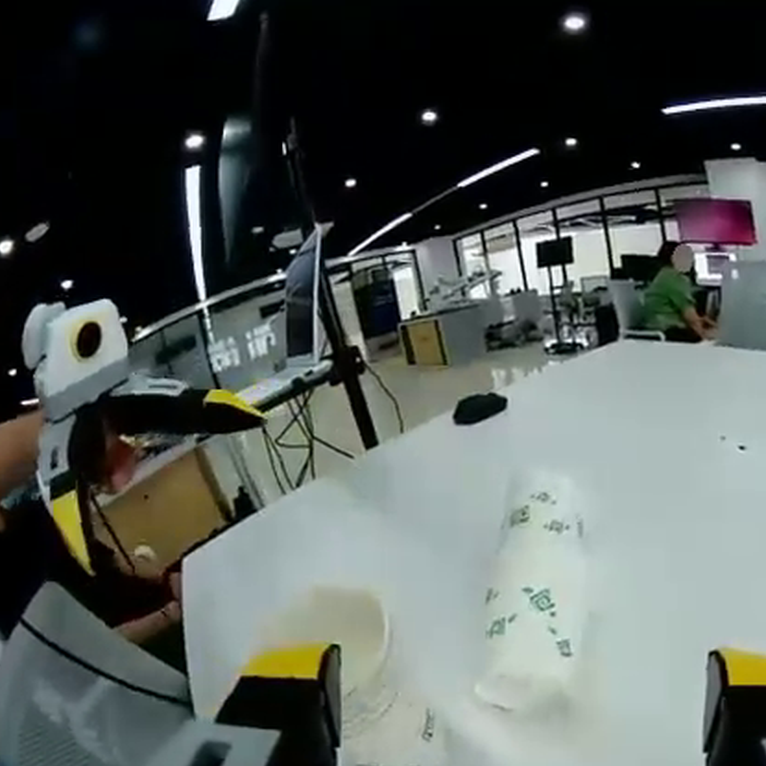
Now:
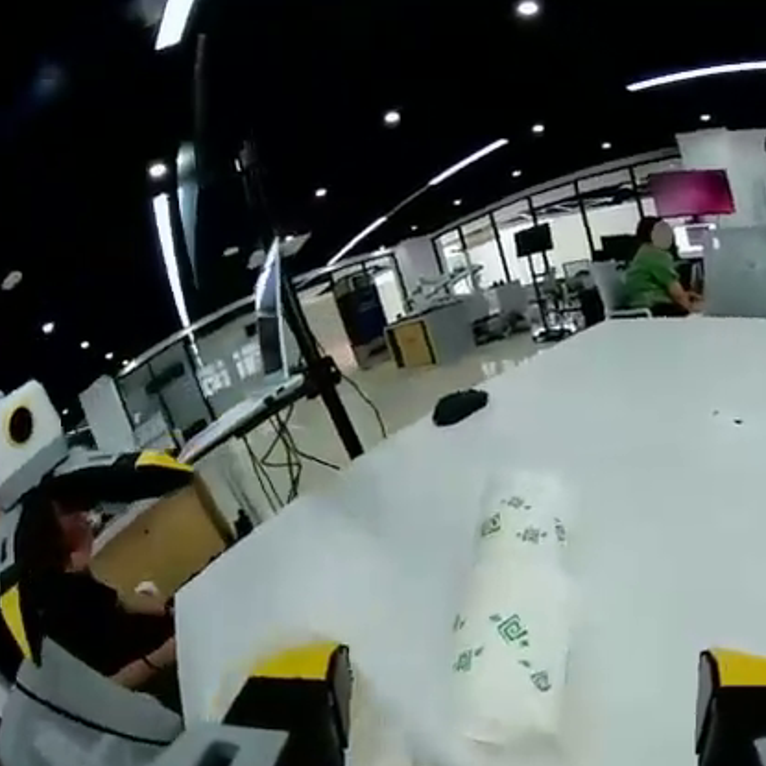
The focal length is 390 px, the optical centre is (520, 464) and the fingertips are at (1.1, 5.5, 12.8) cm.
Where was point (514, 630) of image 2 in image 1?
[544, 602]
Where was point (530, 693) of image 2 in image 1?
[553, 659]
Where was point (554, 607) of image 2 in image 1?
[575, 591]
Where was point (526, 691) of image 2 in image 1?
[549, 658]
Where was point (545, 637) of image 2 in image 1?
[568, 613]
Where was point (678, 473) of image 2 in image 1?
[685, 487]
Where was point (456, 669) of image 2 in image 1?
[489, 634]
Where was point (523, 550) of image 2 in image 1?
[548, 540]
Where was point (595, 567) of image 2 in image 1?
[606, 564]
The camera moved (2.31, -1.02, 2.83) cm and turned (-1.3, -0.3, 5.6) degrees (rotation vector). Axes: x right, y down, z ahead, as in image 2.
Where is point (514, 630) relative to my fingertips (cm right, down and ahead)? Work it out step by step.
In image 1: (544, 602)
Lens distortion: small
Corrected for the turn = (544, 602) rotated by (1.3, 0.3, -5.6) degrees = (559, 589)
Shift in x = 559 − 514 = 45 px
Pixels from centre = 559 − 520 = 39 px
Depth = (focal length × move right − pixels from centre × move ahead) / shift = (390 × 2.31 − 39 × 2.83) / 45 = (900.9 − 110.37) / 45 = 790.53 / 45 = 17.6 cm
Right of the camera ≈ -0.3 cm
Down from the camera ≈ 8.0 cm
From the fingertips = (right, down, depth) − fingertips = (-0.3, 8.0, 17.6) − (1.1, 5.5, 12.8) = (-1.4, 2.5, 4.8) cm
Between the fingers? no
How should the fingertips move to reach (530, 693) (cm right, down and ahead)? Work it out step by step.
In image 1: (553, 659)
Lens distortion: too large to triangulate
Depth by eye ≈ 15.0 cm
Right of the camera ≈ 0.4 cm
Down from the camera ≈ 10.0 cm
From the fingertips = (right, down, depth) − fingertips = (0.4, 10.0, 15.0) − (1.1, 5.5, 12.8) = (-0.7, 4.5, 2.2) cm
Between the fingers? no
